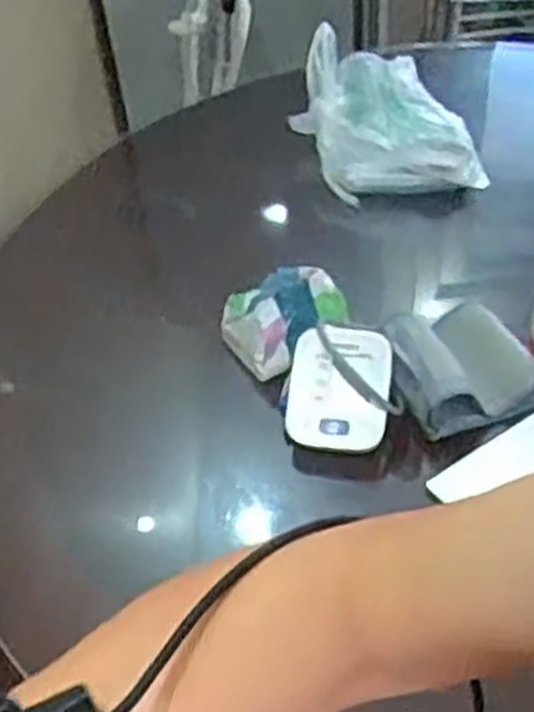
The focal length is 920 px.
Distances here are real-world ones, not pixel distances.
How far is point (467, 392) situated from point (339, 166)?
1.406 feet

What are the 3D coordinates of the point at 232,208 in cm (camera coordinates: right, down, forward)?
(-5.1, -21.3, 134.9)

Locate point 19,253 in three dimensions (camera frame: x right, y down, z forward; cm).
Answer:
(-37.1, -15.3, 137.5)

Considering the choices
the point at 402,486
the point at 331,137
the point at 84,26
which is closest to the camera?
the point at 402,486

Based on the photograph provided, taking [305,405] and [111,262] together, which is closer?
[305,405]

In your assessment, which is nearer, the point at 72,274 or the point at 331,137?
the point at 331,137

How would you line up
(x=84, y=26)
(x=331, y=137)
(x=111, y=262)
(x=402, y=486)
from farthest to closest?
(x=84, y=26), (x=111, y=262), (x=331, y=137), (x=402, y=486)

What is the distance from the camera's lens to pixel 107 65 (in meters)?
1.884

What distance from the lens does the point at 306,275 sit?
1026 millimetres

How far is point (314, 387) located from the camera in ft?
3.124

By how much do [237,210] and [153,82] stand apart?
66.9cm

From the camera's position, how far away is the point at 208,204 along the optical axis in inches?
53.00

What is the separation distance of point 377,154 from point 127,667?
98.2cm

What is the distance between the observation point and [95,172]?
1300 mm

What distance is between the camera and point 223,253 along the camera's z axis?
4.631 feet

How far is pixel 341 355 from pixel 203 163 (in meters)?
0.467

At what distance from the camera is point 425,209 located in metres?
1.303

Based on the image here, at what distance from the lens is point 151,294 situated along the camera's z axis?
4.780ft

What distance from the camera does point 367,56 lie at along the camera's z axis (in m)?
1.289

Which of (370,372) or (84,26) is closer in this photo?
(370,372)

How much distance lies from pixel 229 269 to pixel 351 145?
292 mm

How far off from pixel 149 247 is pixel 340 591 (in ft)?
3.560

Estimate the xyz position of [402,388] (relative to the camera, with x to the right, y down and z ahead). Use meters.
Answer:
(0.139, 0.034, 0.945)
